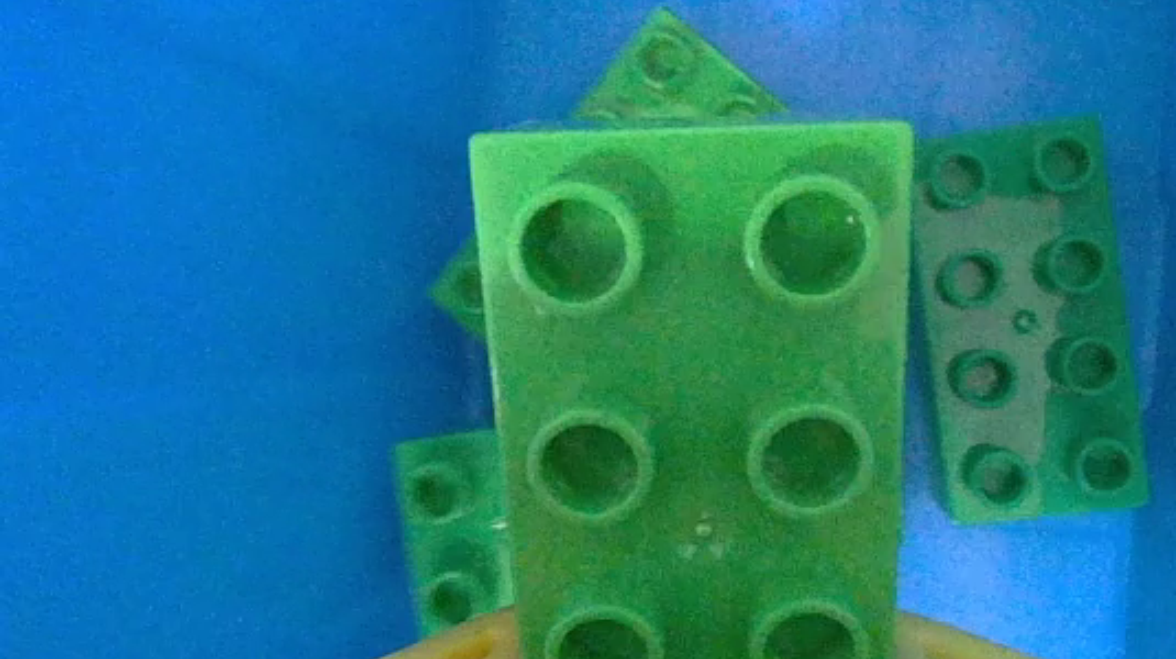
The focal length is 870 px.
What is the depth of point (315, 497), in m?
0.11
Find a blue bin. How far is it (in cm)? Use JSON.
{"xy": [267, 14], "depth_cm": 9.7}
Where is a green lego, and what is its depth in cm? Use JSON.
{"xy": [447, 475], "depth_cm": 12.9}
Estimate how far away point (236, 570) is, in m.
0.10
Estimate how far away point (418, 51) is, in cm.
13.4
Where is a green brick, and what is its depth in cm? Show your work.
Position in the image: (695, 286)
Opposite edges: (508, 491), (899, 486)
Size in pixels = sqrt((899 - 508)^2 + (491 - 486)^2) = 391 px
Real size ≈ 3.1 cm
Distance = focal length * real size / size in pixels = 870 * 3.1 / 391 = 6.9 cm
